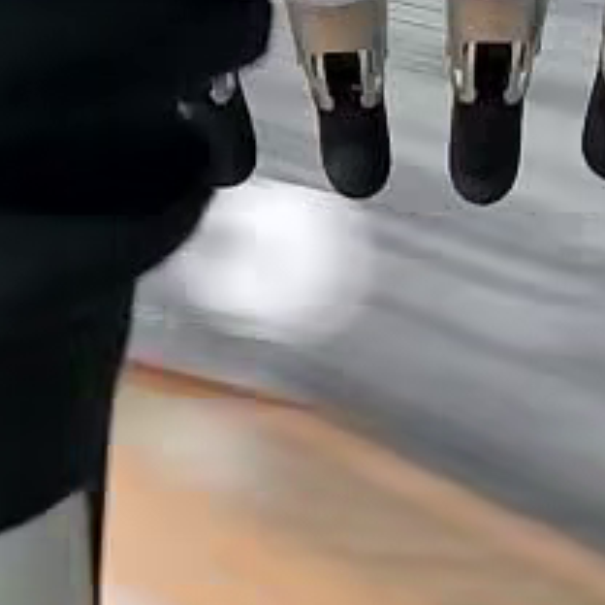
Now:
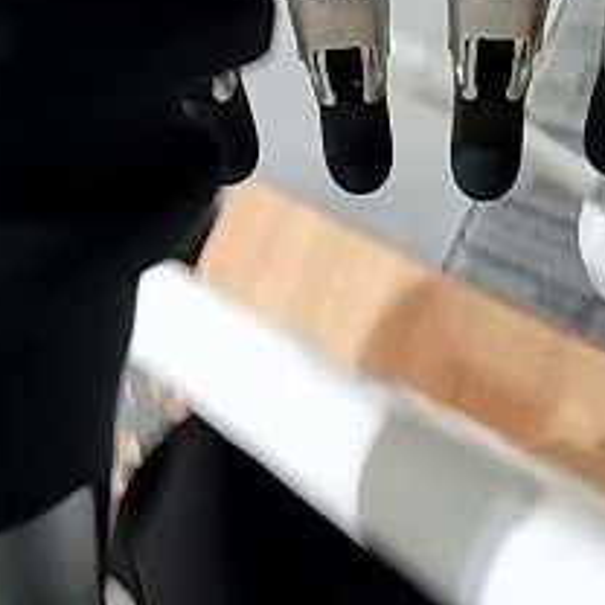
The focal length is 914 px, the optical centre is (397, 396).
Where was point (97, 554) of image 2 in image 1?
on the gripper
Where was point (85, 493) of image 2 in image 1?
on the gripper
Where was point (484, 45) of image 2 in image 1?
on the gripper
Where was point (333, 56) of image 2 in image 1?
on the gripper
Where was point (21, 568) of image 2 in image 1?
on the gripper
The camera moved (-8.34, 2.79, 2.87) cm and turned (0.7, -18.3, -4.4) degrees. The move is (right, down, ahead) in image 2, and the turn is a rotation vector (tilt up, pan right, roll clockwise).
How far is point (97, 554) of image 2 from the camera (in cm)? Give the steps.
Match in image 1: it moves with the camera, so can't triangulate
Estimated depth ≈ 7.7 cm
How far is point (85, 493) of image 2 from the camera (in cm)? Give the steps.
Match in image 1: it moves with the camera, so can't triangulate
Estimated depth ≈ 7.2 cm
